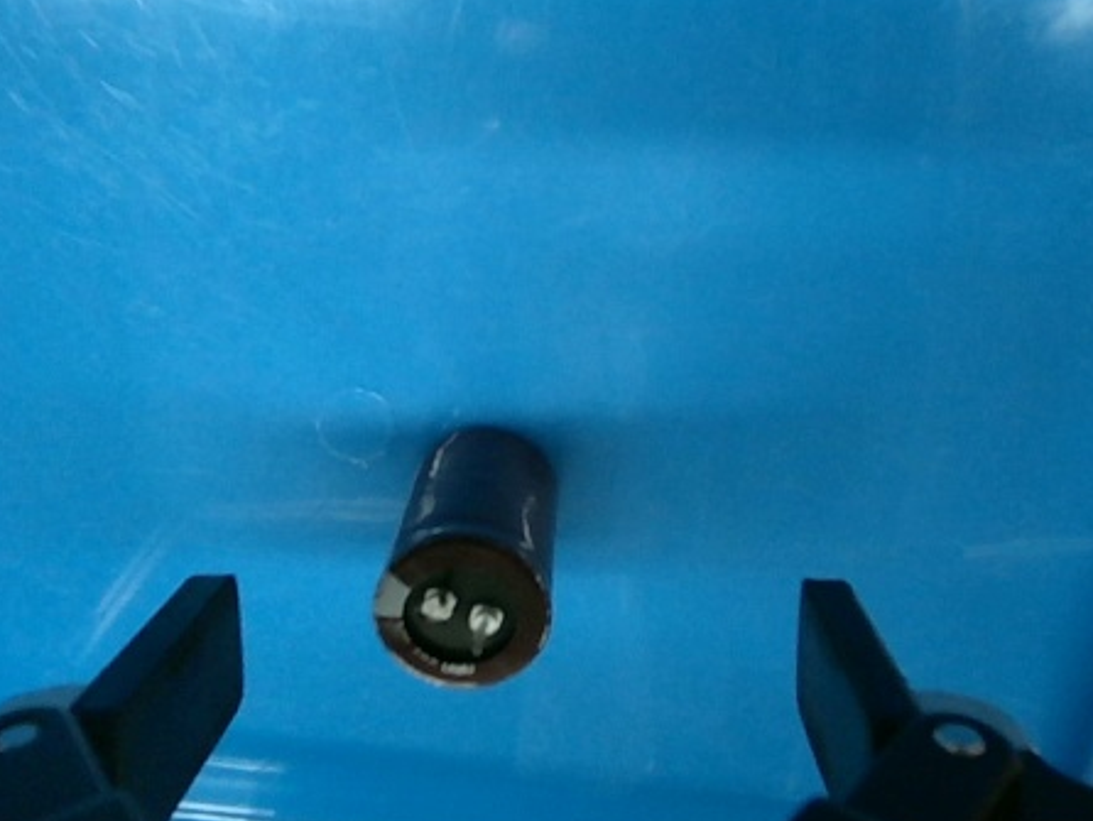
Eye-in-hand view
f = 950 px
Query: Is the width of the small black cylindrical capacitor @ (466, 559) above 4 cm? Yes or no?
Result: no
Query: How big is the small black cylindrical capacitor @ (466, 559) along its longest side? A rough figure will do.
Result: 5 cm
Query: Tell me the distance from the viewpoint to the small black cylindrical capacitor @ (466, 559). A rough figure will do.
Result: 16 cm
